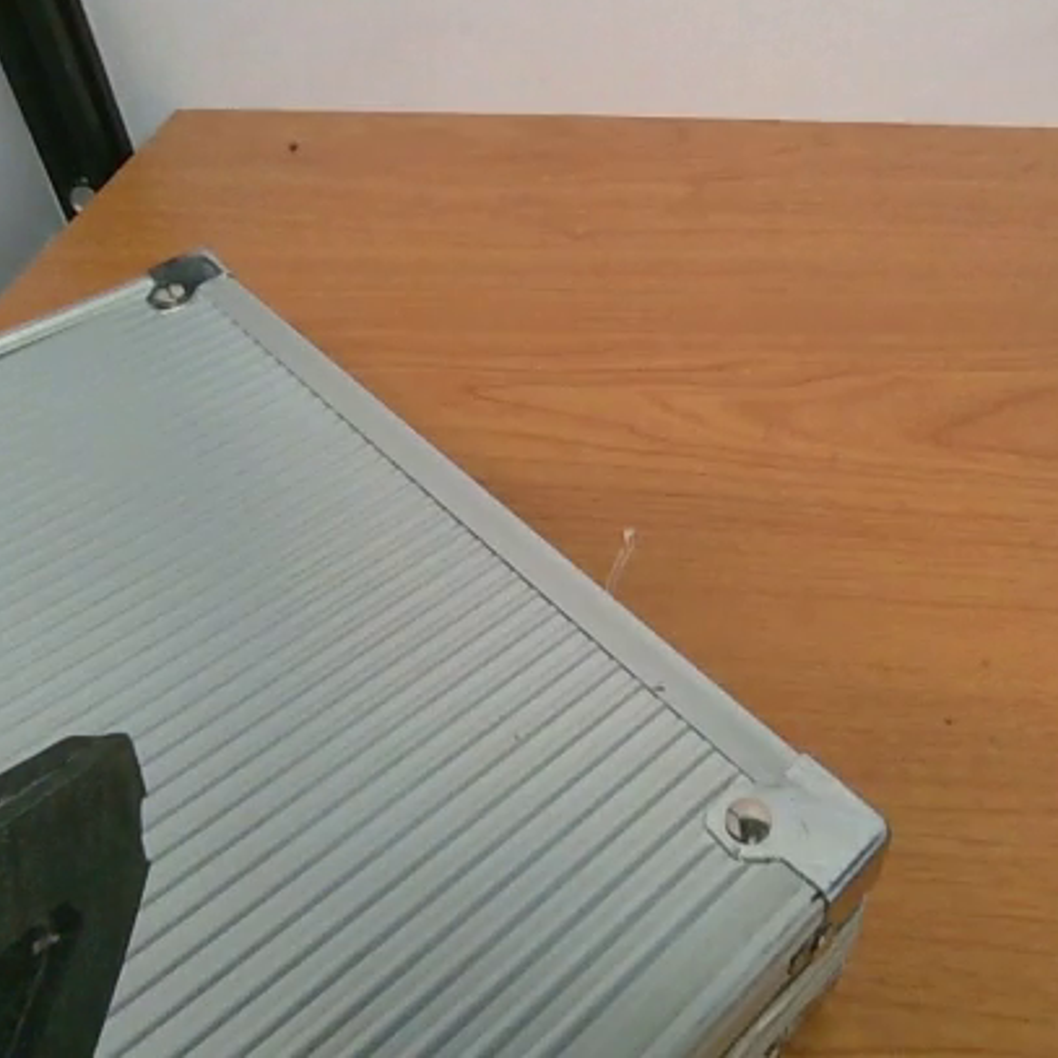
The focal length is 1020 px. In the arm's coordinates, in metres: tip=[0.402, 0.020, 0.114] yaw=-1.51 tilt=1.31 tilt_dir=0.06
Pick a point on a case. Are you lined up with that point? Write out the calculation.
Case: at (461, 817)
Going straight down, the gripper lands at: (610, 977)
Error right in the image: about -0.020 m
Error up in the image: about 0.021 m
Image right, in the arm's axes = (cos(yaw), sin(yaw)) = (cos(-1.51), sin(-1.51)) = (0.061, -0.998)
Image up, in the arm's axes = (-sin(yaw), cos(yaw)) = (0.998, 0.061)
Move = error right * image right + error up * image up = -0.020 * (0.061, -0.998) + 0.021 * (0.998, 0.061) = (0.020, 0.021) m
Target = tip + move = (0.402, 0.020) + (0.020, 0.021) = (0.422, 0.041) m
Distance to move = sqrt(0.020^2 + 0.021^2) = 0.029 m
Lined up (within 0.02 m)? 0.029 >= 0.02, so no
